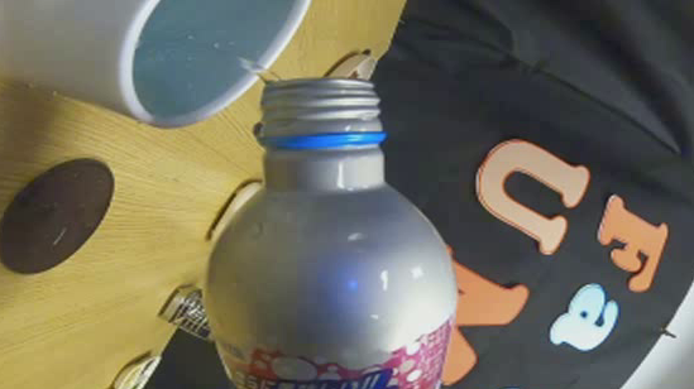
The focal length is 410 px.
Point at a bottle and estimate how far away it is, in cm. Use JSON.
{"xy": [331, 284], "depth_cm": 8.7}
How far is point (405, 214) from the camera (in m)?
0.10
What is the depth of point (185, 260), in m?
0.55
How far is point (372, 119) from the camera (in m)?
0.09
